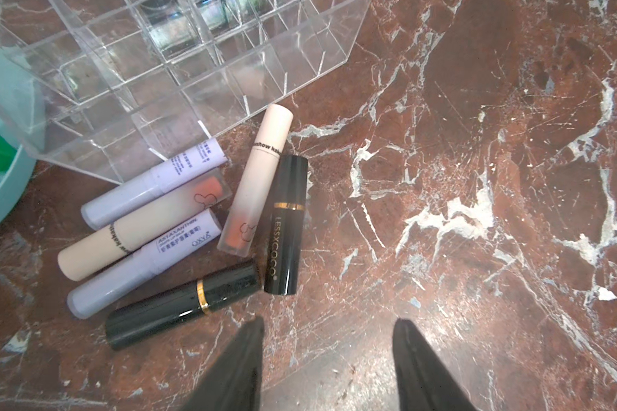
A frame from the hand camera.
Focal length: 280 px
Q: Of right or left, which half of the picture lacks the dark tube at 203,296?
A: Right.
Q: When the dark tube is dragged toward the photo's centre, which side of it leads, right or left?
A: Right.
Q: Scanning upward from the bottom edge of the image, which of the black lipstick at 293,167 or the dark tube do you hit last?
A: The black lipstick.
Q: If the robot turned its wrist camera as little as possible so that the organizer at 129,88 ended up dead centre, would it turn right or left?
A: Left.
